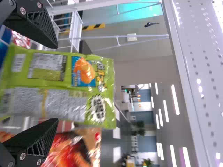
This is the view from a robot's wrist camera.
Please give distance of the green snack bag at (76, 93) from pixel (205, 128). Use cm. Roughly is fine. approximately 23 cm
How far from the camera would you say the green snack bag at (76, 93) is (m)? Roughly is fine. approximately 0.26 m
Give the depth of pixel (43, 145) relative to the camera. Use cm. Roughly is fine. approximately 12 cm
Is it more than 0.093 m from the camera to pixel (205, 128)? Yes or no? yes
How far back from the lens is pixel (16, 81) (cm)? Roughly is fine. approximately 25 cm
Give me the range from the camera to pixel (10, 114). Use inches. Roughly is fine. approximately 9 in
